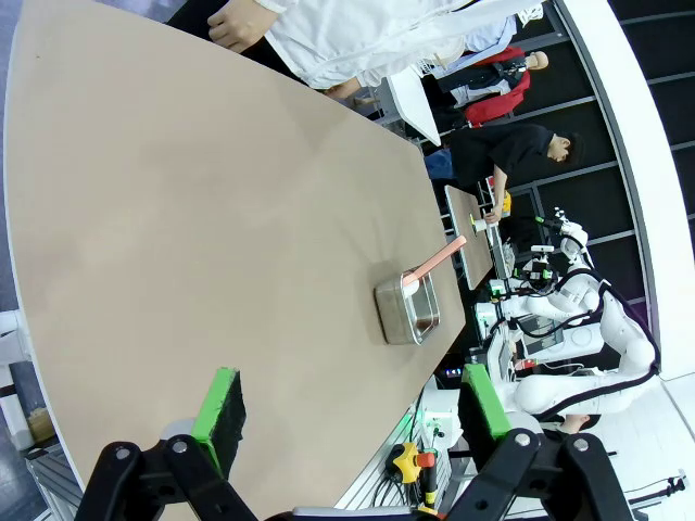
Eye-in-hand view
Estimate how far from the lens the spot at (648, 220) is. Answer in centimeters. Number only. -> 358.1
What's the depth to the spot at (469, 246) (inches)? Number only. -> 87.8
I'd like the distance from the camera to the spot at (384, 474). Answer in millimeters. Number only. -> 845
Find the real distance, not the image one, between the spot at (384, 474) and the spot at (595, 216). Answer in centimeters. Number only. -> 451.1
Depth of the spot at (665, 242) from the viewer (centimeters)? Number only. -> 348.4
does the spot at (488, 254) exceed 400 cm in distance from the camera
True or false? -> false
